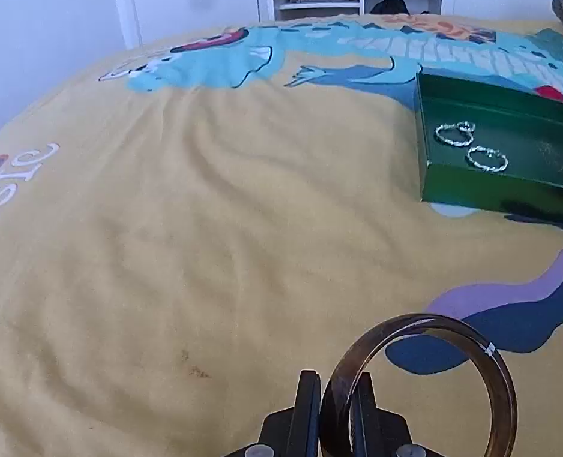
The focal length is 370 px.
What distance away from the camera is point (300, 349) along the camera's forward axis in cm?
18.9

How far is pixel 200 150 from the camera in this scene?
0.35 meters

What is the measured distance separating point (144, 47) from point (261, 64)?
0.65m

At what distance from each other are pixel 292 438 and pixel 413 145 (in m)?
0.30

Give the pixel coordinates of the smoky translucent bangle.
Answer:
(500, 404)

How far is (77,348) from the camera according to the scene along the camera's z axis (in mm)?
198

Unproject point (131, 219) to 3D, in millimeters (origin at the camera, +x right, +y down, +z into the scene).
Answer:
(-124, -10, 288)

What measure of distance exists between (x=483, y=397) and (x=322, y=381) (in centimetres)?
8.5

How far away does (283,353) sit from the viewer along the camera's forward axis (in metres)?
0.19

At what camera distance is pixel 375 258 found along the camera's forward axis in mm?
227

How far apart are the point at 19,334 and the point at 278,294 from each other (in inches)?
7.50

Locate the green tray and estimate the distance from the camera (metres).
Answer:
(554, 203), 0.225 metres

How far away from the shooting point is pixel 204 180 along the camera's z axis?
0.31 meters

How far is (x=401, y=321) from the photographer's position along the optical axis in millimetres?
119

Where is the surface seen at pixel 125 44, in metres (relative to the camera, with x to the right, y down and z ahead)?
(-1.096, -1.286, 2.152)

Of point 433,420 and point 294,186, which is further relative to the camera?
point 294,186

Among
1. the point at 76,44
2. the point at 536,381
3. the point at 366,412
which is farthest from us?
the point at 76,44

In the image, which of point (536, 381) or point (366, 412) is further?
point (536, 381)

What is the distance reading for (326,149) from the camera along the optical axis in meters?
0.33
